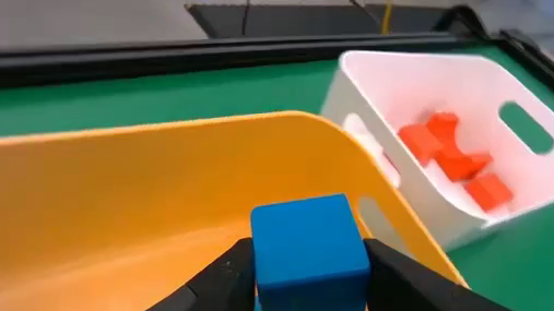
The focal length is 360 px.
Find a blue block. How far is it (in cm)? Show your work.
Location: (310, 256)
Edges: (256, 271), (366, 255)
Span in pixels = √((366 - 256)² + (271 - 255)²) = 111 px
Actual span ≈ 2.9 cm
Depth = focal length · actual span / span in pixels = 360 · 2.9 / 111 = 9.4 cm
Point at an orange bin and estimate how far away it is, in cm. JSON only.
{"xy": [80, 218], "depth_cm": 16.1}
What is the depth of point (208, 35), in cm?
190.2
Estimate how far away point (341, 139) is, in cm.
18.6
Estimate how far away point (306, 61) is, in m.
0.375
